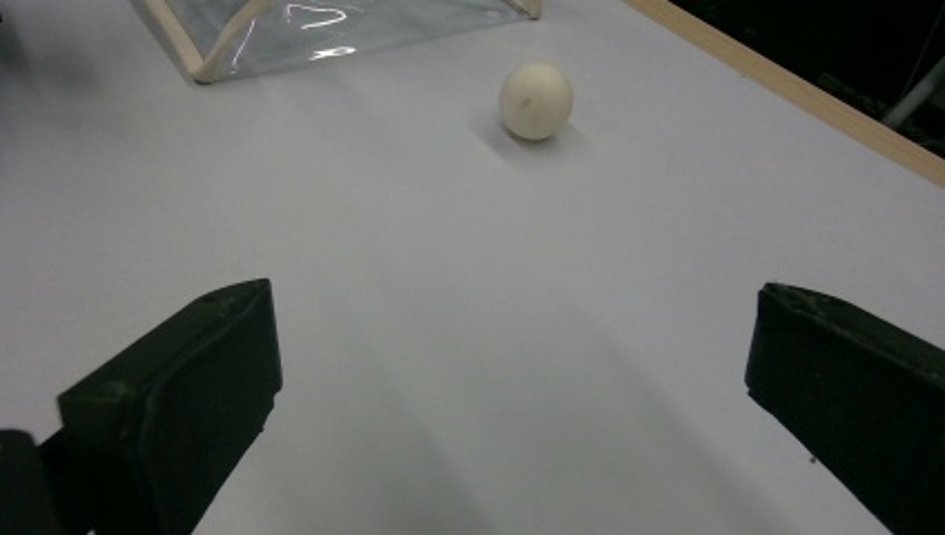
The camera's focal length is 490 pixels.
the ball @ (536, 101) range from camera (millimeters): 244
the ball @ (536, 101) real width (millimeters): 37
